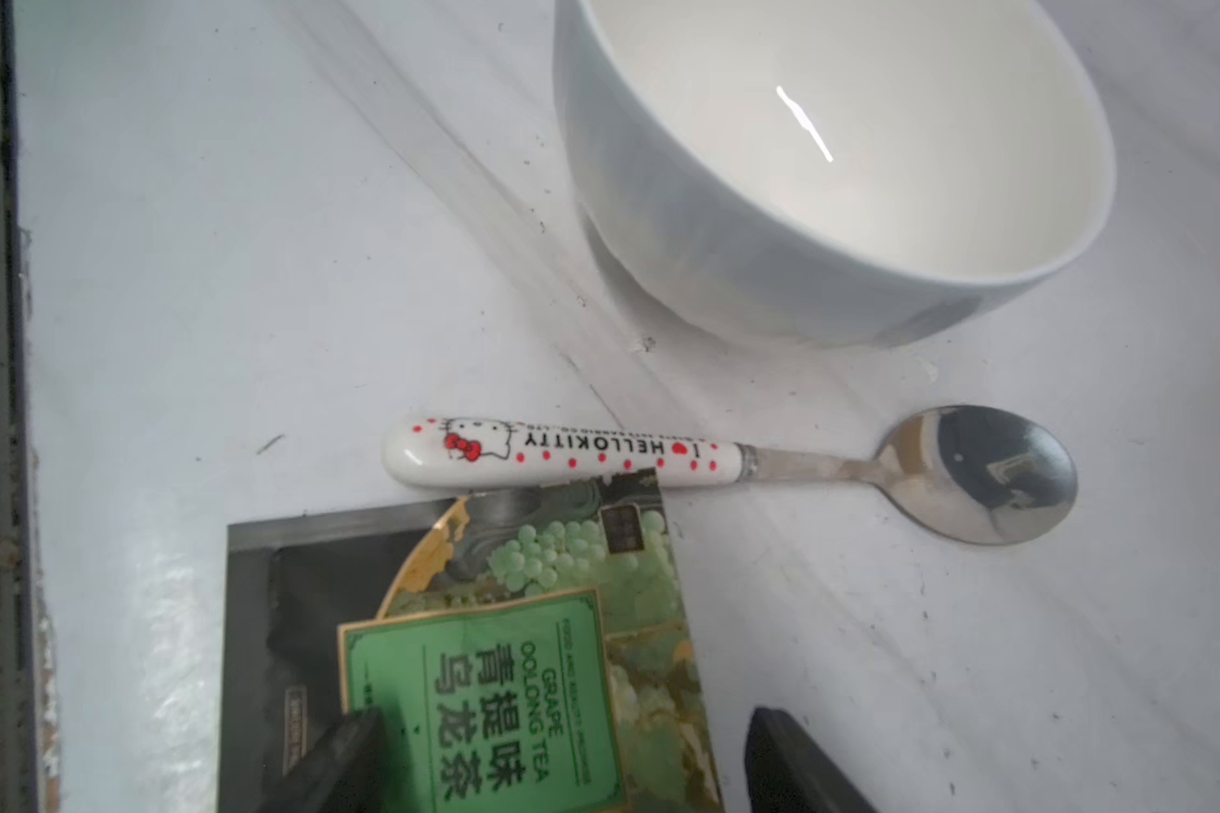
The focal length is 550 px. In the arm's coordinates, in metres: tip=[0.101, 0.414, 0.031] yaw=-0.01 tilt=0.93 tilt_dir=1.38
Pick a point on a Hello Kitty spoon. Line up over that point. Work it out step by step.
Hello Kitty spoon: at (566, 450)
Spot straight below the gripper: (563, 739)
Offset right in the picture ≈ 0.000 m
Offset up in the picture ≈ 0.052 m
Picture right, in the arm's axes = (cos(yaw), sin(yaw)) = (cos(-0.01), sin(-0.01)) = (1.000, -0.010)
Picture up, in the arm's axes = (-sin(yaw), cos(yaw)) = (0.010, 1.000)
Move = offset right × picture right + offset up × picture up = 0.000 × (1.000, -0.010) + 0.052 × (0.010, 1.000) = (0.001, 0.052) m
New position = tip + move = (0.101, 0.414) + (0.001, 0.052) = (0.102, 0.466) m
Length of the move = √(0.001² + 0.052²) = 0.052 m
Lined up to begin with (within 0.02 m)? 0.052 ≥ 0.02, so no
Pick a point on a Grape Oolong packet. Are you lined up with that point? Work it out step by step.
Grape Oolong packet: at (482, 661)
Spot straight below the gripper: (563, 739)
Offset right in the picture ≈ -0.015 m
Offset up in the picture ≈ 0.012 m
Picture right, in the arm's axes = (cos(yaw), sin(yaw)) = (cos(-0.01), sin(-0.01)) = (1.000, -0.010)
Picture up, in the arm's axes = (-sin(yaw), cos(yaw)) = (0.010, 1.000)
Move = offset right × picture right + offset up × picture up = -0.015 × (1.000, -0.010) + 0.012 × (0.010, 1.000) = (-0.015, 0.012) m
New position = tip + move = (0.101, 0.414) + (-0.015, 0.012) = (0.086, 0.426) m
Length of the move = √((-0.015)² + 0.012²) = 0.019 m
Lined up (within 0.02 m)? 0.019 < 0.02, so yes
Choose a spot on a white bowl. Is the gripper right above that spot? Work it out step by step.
White bowl: at (653, 236)
Spot straight below the gripper: (563, 739)
Offset right in the picture ≈ 0.008 m
Offset up in the picture ≈ 0.079 m
Picture right, in the arm's axes = (cos(yaw), sin(yaw)) = (cos(-0.01), sin(-0.01)) = (1.000, -0.010)
Picture up, in the arm's axes = (-sin(yaw), cos(yaw)) = (0.010, 1.000)
Move = offset right × picture right + offset up × picture up = 0.008 × (1.000, -0.010) + 0.079 × (0.010, 1.000) = (0.009, 0.079) m
New position = tip + move = (0.101, 0.414) + (0.009, 0.079) = (0.110, 0.493) m
Length of the move = √(0.009² + 0.079²) = 0.080 m
Lined up (within 0.02 m)? 0.080 ≥ 0.02, so no
